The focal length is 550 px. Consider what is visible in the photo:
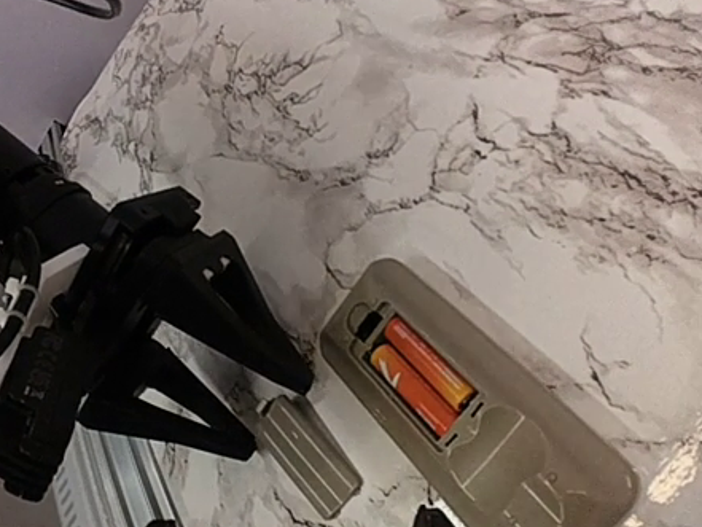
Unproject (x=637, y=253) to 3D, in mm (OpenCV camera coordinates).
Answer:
(96, -3, 168)

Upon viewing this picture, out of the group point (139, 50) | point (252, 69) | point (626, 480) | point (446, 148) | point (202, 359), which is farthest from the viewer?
point (139, 50)

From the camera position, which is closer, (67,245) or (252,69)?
(67,245)

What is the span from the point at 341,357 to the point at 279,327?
42mm

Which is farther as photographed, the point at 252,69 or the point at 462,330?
the point at 252,69

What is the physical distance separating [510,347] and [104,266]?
15.1 centimetres

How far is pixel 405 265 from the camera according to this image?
210mm

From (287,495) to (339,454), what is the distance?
3.4 centimetres

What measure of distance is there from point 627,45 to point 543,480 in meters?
0.163

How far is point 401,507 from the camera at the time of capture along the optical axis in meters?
0.190

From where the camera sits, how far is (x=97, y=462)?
327 mm

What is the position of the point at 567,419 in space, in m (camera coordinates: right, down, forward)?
(0.065, 0.046, 0.151)

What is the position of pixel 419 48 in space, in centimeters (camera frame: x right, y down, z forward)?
(3.6, -10.8, 26.2)

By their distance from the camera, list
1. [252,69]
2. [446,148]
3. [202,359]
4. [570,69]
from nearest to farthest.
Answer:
[570,69]
[446,148]
[202,359]
[252,69]

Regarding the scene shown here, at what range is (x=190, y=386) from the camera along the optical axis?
24.8 cm

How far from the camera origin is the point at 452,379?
17.4cm

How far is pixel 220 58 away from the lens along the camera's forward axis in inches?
15.59

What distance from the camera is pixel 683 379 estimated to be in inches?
5.74

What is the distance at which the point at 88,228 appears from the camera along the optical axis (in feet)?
0.673

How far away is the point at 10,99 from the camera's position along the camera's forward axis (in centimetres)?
61.4

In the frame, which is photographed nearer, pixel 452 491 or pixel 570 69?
pixel 452 491

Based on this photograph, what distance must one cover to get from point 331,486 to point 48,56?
2.176 feet

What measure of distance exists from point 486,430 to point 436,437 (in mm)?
18
